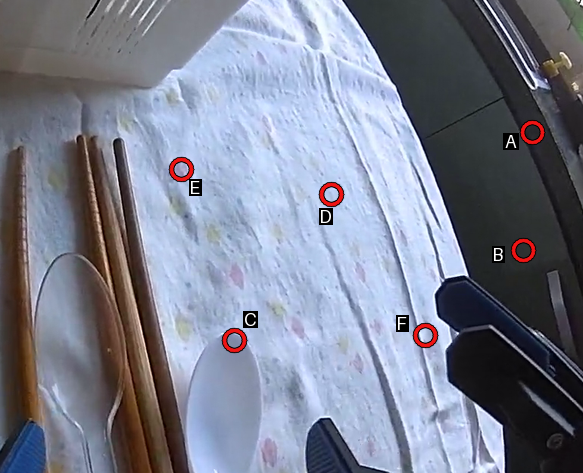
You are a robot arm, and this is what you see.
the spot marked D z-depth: 254 millimeters
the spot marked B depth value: 614 millimeters
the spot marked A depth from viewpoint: 558 millimeters
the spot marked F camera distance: 278 millimeters
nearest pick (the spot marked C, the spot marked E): The spot marked C
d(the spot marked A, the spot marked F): 425 millimeters
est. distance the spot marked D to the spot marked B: 480 millimeters
